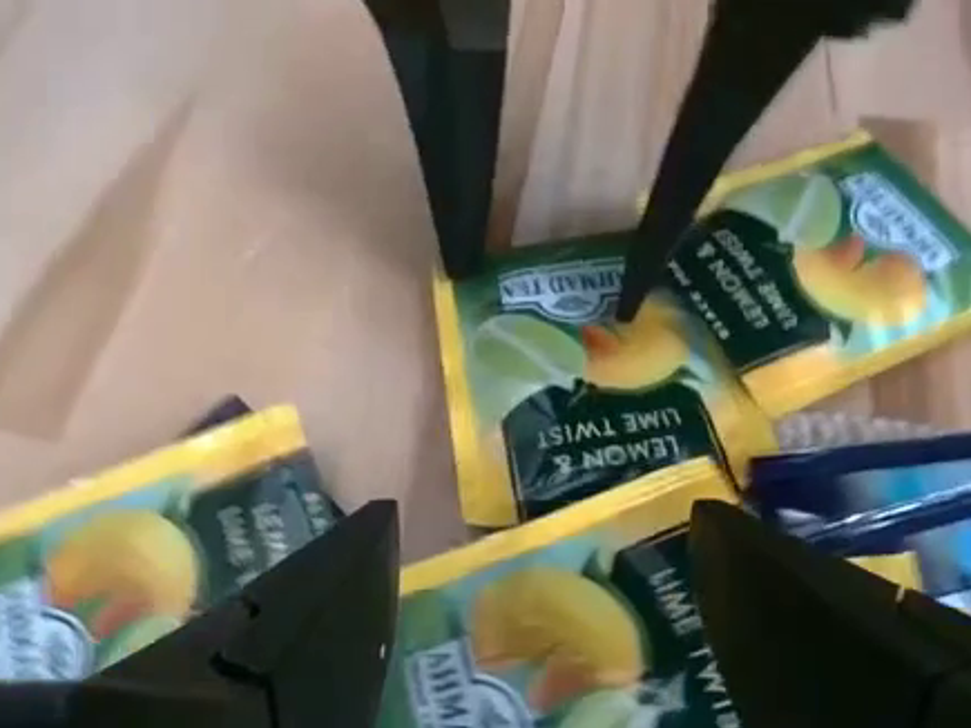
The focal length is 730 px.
(1) Would the yellow-green lemon tea sachet @ (592, 400) make it through a 10 centimetres-wide passage?
A: Yes
B: No
Solution: A
